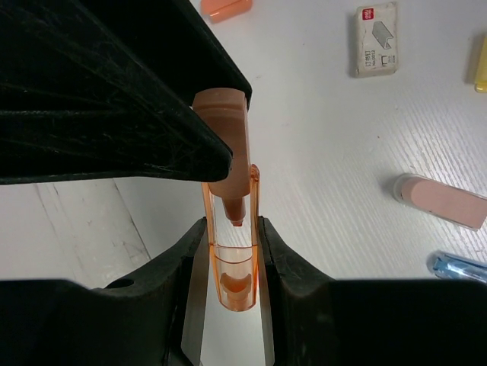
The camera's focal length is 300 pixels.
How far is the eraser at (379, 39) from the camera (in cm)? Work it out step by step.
Actual size ≈ 3.0 cm
Opposite edges: (356, 39), (397, 39)
Apparent size = 397 - 356 = 41 px
Depth = focal length * actual size / apparent size = 300 * 3.0 / 41 = 22.0 cm
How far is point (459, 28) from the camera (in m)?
0.233
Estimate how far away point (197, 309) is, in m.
0.101
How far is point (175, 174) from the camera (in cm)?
9.7
